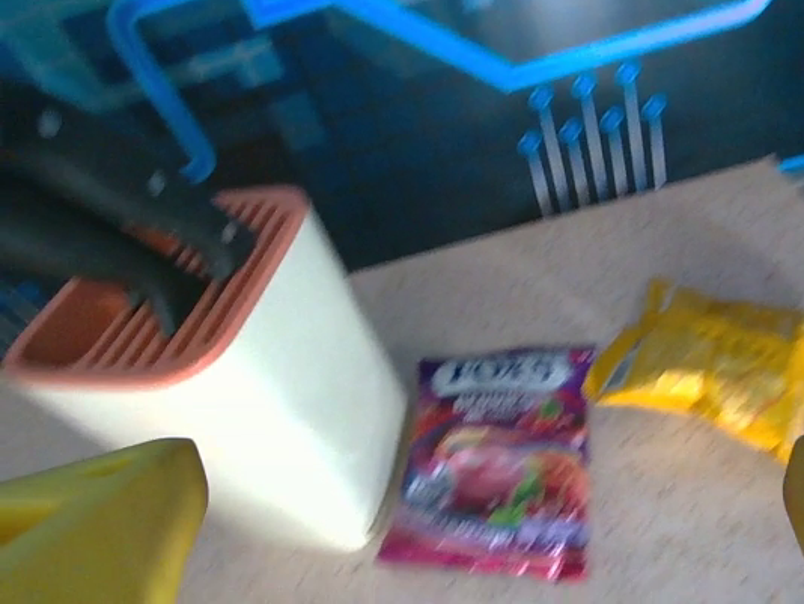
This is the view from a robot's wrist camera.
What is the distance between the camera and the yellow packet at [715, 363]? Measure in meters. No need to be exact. 0.35m
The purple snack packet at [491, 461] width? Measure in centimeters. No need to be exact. 12cm
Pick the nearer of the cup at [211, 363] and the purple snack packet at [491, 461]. the cup
